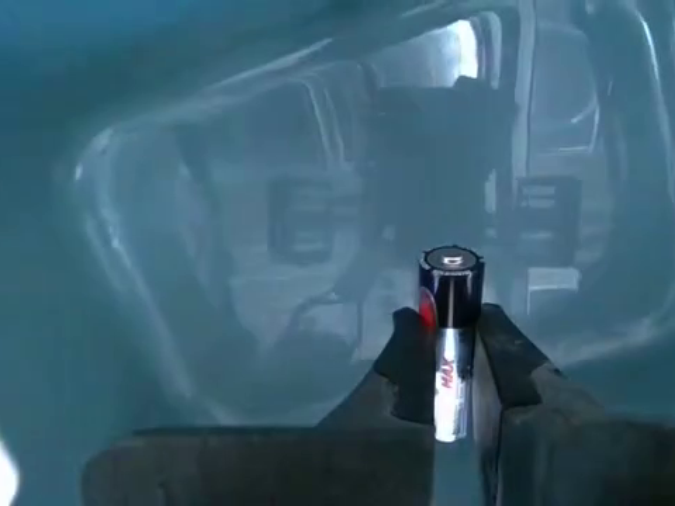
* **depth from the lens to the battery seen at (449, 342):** 85 millimeters
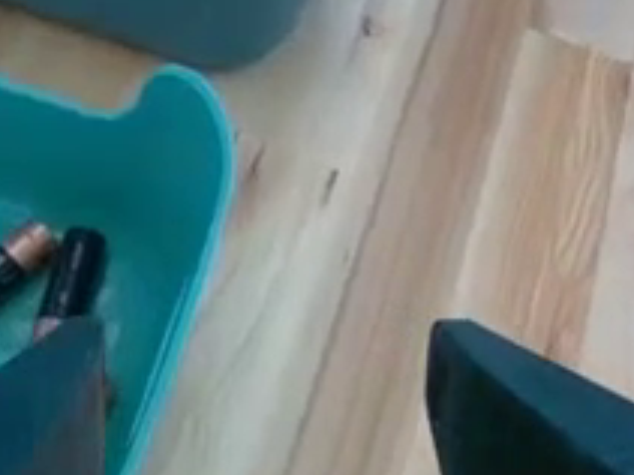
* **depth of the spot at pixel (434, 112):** 367 millimeters
